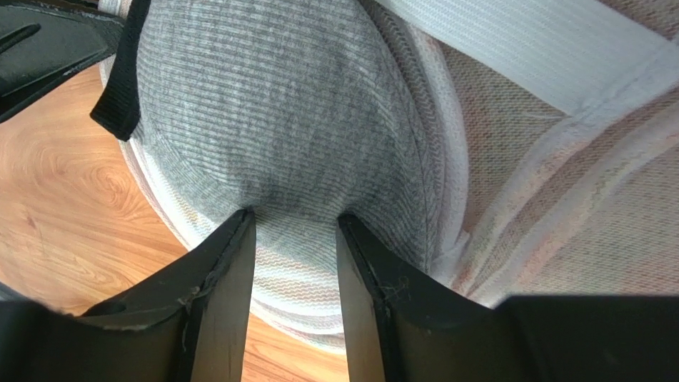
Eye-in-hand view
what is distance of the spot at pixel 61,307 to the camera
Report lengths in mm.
455 mm.
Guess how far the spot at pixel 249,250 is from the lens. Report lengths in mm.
128 mm.
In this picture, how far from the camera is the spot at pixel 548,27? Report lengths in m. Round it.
0.12 m.
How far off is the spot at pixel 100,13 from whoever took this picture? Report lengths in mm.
169 mm.
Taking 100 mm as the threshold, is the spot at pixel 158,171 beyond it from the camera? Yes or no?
Yes.
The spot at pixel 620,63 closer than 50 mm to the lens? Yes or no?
No.
